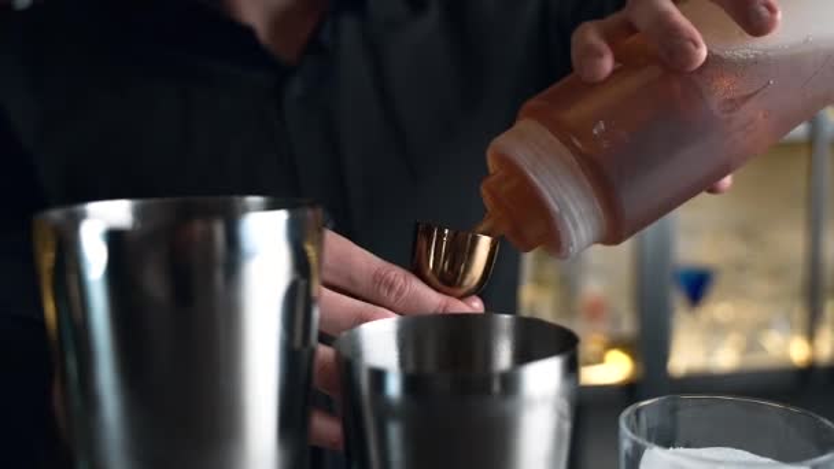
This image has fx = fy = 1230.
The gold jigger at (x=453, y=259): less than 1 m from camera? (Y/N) Y.
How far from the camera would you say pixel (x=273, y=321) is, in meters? 0.400 m.
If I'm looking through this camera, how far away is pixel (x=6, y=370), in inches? 32.7 in.
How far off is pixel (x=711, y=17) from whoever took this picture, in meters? 0.661 m.
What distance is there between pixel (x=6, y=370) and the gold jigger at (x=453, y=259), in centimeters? 39.5 cm.
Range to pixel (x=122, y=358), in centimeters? 39.3 cm.
